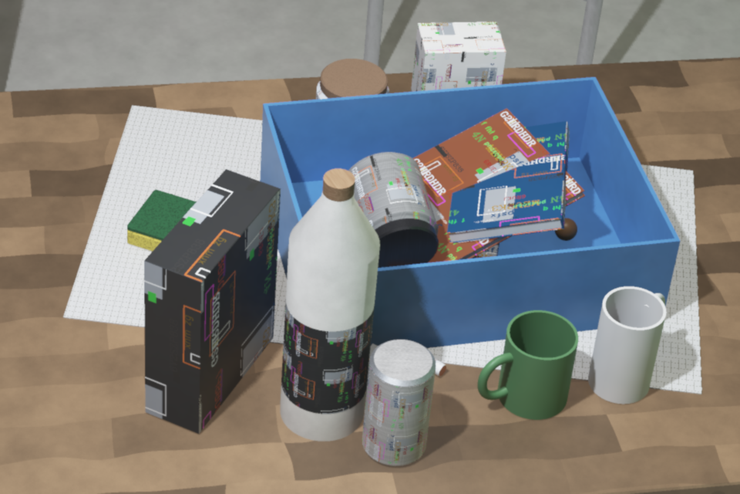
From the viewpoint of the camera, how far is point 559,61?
3695mm

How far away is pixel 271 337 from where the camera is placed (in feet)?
6.975

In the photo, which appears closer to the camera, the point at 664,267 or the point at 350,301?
the point at 350,301

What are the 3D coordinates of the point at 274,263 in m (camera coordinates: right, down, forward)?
(-0.099, 0.017, 2.055)

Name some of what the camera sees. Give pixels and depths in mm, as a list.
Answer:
- box (210, 299): 1919 mm
- ball (568, 230): 2267 mm

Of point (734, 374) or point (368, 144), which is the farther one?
point (368, 144)

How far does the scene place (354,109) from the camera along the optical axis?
7.479ft

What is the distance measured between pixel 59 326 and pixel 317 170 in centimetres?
38.2

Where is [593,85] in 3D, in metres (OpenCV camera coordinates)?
(0.264, -0.191, 2.330)

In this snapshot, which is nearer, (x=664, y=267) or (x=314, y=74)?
(x=664, y=267)

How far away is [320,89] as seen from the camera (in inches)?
91.61

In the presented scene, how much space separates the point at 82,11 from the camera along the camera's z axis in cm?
371.3

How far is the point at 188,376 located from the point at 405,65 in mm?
1762

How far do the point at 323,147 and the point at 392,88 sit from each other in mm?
224

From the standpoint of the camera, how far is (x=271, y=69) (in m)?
3.612

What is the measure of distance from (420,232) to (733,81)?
653mm

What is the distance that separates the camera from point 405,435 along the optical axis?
77.61 inches

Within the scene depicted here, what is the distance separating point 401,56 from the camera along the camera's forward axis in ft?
12.045
